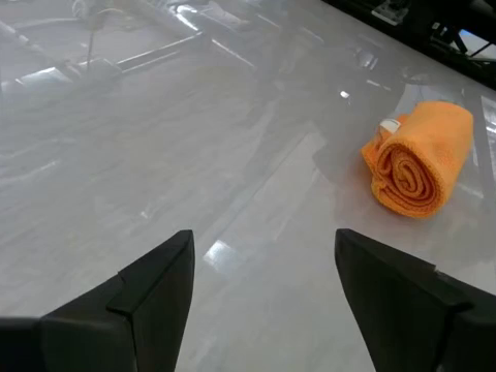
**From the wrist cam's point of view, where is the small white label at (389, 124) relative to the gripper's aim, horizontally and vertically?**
Right by 11.4 centimeters; up by 1.3 centimeters

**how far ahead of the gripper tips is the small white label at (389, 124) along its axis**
17.0 centimeters

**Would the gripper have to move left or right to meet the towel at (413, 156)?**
Right

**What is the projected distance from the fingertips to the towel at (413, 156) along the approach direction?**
12.9 centimeters

